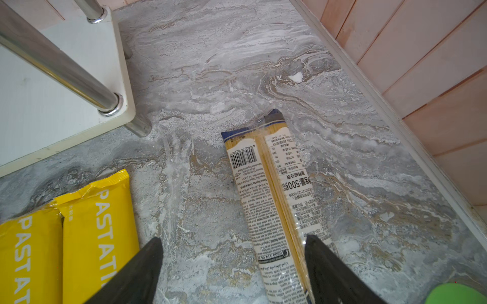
Operator: Do you know how far the fingertips are from the yellow PASTATIME bag at 100,244?
(a) 18.4 centimeters (b) 39.6 centimeters
Robot: a
